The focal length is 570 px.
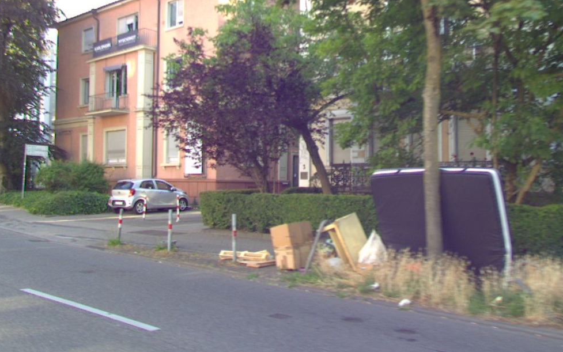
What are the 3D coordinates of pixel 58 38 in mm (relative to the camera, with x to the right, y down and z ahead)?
(-14757, -8890, 38155)

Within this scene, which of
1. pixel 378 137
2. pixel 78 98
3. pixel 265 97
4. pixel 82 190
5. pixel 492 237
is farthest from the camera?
pixel 78 98

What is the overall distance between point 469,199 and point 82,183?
23.9 meters

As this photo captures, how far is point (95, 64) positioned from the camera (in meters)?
33.4

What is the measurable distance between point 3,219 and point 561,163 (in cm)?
2025

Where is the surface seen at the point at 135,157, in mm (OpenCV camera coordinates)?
(-7686, -945, 30444)

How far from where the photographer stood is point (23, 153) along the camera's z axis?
33991mm

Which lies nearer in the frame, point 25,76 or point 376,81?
point 376,81

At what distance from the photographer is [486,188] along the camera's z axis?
7554 millimetres

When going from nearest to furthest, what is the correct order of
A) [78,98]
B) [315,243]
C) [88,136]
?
[315,243] → [88,136] → [78,98]

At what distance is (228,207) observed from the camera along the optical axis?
15.4 meters

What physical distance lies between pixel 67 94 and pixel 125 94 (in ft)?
21.3

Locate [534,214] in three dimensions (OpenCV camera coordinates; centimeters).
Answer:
(443, 65, 999)

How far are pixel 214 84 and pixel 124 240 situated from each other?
4.59 meters

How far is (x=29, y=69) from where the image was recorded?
36.8m

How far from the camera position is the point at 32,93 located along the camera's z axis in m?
41.7

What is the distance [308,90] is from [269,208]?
454 cm

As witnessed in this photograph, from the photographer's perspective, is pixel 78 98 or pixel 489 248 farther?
pixel 78 98

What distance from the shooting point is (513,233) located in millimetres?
7698

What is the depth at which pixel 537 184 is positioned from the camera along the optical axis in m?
11.0

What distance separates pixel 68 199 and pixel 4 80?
1104cm

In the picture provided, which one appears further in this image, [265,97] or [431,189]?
[265,97]

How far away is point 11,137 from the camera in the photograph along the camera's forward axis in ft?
112
